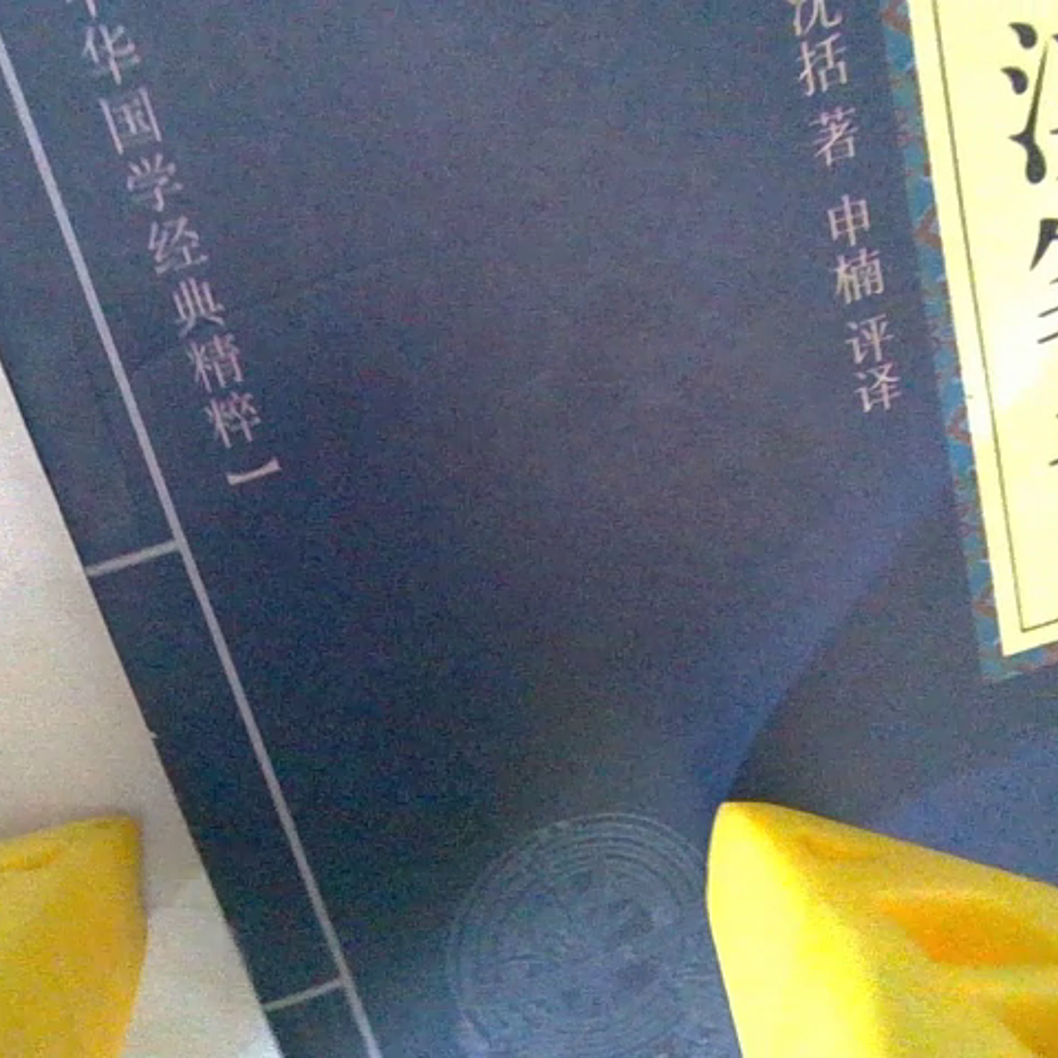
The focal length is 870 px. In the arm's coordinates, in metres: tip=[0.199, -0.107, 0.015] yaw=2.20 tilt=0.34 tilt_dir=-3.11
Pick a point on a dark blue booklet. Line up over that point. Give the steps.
Dark blue booklet: pixel (483, 369)
Spot straight below the gripper: (427, 850)
Gap right in the image ≈ 0.004 m
Gap up in the image ≈ 0.051 m
Image right, in the arm's axes = (cos(yaw), sin(yaw)) = (cos(2.20), sin(2.20)) = (-0.589, 0.808)
Image up, in the arm's axes = (-sin(yaw), cos(yaw)) = (-0.808, -0.589)
Move = gap right · image right + gap up · image up = 0.004 · (-0.589, 0.808) + 0.051 · (-0.808, -0.589) = (-0.044, -0.027) m
Goal = tip + move = (0.199, -0.107) + (-0.044, -0.027) = (0.155, -0.134) m
Length of the move = √((-0.044)² + (-0.027)²) = 0.052 m
Lined up to begin with (within 0.02 m)? 0.052 ≥ 0.02, so no
